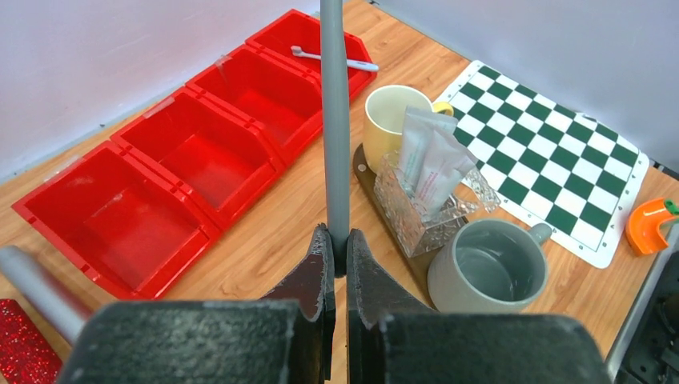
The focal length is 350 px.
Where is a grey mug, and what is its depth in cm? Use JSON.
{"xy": [487, 276], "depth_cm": 39.4}
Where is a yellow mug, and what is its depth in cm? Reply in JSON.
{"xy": [387, 102], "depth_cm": 43.4}
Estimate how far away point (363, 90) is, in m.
0.602
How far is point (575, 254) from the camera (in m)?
0.458
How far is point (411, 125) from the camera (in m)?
0.332
